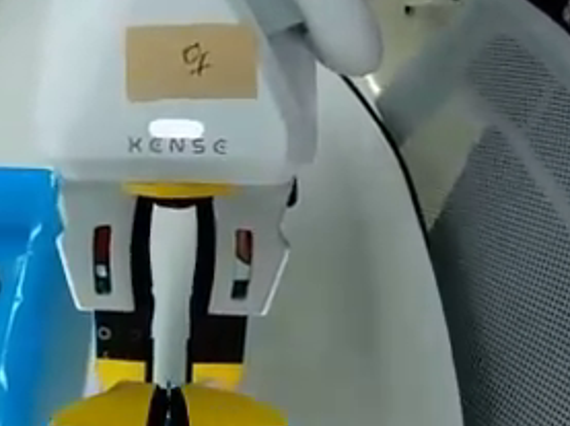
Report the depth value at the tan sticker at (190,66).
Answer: About 78 millimeters from the camera.
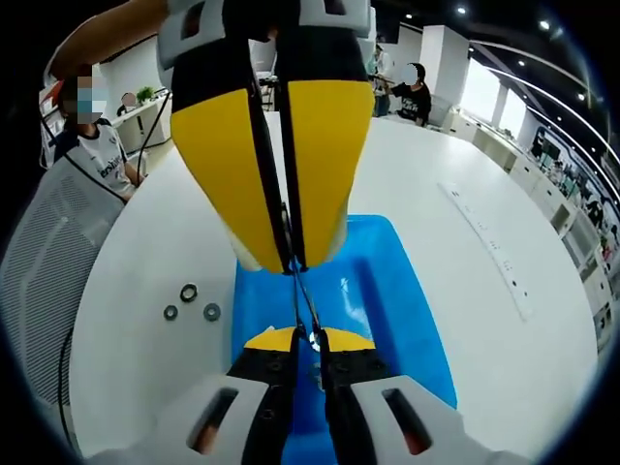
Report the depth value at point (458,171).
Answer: About 395 millimeters from the camera.
